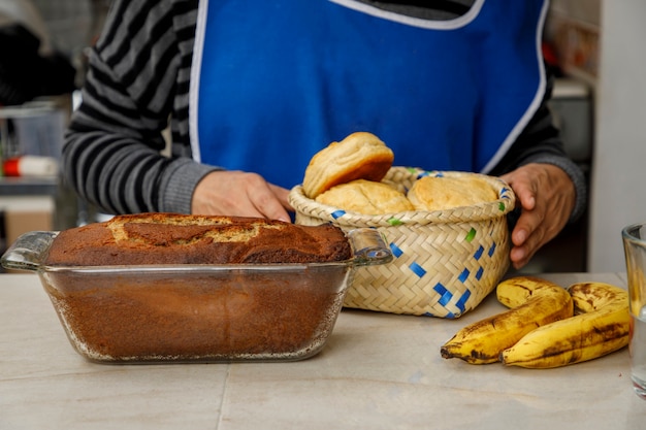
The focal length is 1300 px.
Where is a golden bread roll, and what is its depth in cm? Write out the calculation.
Pixel: (366, 198)
Edges: (320, 194), (412, 204)
Size in the image = sqrt((412 - 320)^2 + (204 - 194)^2) = 93 px
Physical size ≈ 8.1 cm
Depth = focal length * physical size / size in the image = 1300 * 8.1 / 93 = 113.2 cm
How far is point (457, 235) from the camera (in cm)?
111.0
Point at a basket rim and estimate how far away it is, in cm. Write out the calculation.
Pixel: (411, 216)
Edges: (295, 209), (514, 199)
Size in the image = sqrt((514 - 295)^2 + (209 - 199)^2) = 219 px
Physical size ≈ 18.7 cm
Depth = focal length * physical size / size in the image = 1300 * 18.7 / 219 = 111.0 cm
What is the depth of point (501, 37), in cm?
141.7
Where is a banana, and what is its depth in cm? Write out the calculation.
Pixel: (577, 330)
Edges: (506, 364), (627, 302)
Size in the image = sqrt((627 - 506)^2 + (364 - 302)^2) = 136 px
Physical size ≈ 11.0 cm
Depth = focal length * physical size / size in the image = 1300 * 11.0 / 136 = 105.1 cm
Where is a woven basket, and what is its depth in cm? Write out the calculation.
Pixel: (425, 250)
Edges: (297, 223), (508, 256)
Size in the image = sqrt((508 - 297)^2 + (256 - 223)^2) = 214 px
Physical size ≈ 18.4 cm
Depth = focal length * physical size / size in the image = 1300 * 18.4 / 214 = 111.8 cm
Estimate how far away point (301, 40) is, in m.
1.355
